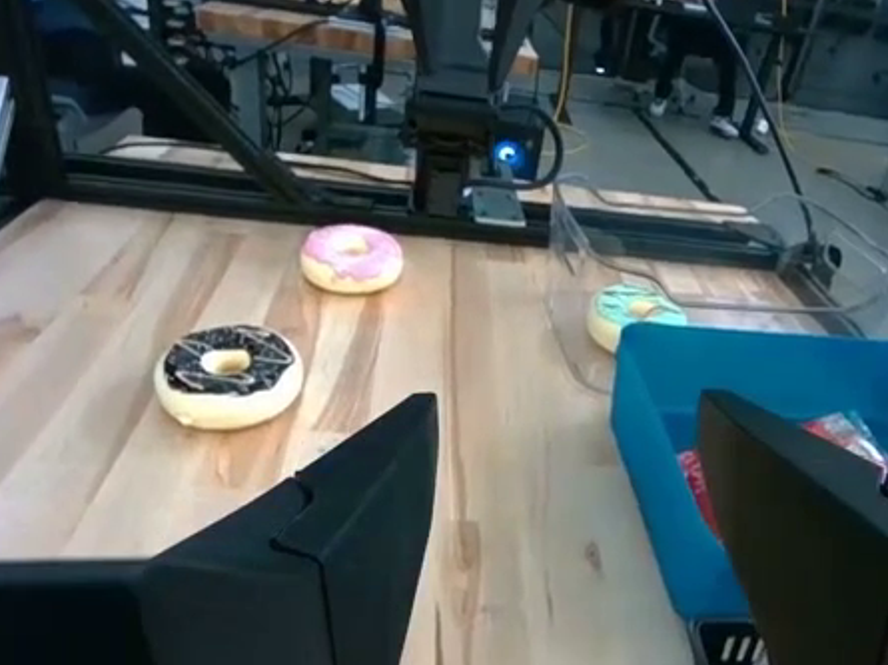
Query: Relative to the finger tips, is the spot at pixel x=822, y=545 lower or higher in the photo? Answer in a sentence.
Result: In the photo, the spot at pixel x=822, y=545 appears lower than the finger tips.
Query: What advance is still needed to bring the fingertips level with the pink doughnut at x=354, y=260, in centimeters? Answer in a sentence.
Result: Along the gripper's pointing direction, the pink doughnut at x=354, y=260 lies ahead of the fingertips by 41.3 centimeters.
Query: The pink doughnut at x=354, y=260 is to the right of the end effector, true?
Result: nope
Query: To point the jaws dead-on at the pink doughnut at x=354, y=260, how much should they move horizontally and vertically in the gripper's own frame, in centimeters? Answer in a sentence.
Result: To line the gripper up with the pink doughnut at x=354, y=260 in its own frame, it should move 14.8 centimeters left and 8.6 centimeters down.
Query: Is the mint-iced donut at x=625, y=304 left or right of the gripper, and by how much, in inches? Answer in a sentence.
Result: Compared with the fingertips, the mint-iced donut at x=625, y=304 sits off to the side by 2.7 inches right.
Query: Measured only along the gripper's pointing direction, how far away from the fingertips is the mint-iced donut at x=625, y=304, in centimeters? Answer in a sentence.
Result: Counting only the direction the gripper points, the mint-iced donut at x=625, y=304 is ahead of the jaw tips by 37.4 centimeters.
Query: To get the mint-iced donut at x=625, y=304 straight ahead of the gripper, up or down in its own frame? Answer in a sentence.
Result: In the gripper frame, pointing straight at the mint-iced donut at x=625, y=304 requires the gripper to move down.
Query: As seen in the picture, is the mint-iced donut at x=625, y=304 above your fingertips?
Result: Yep.
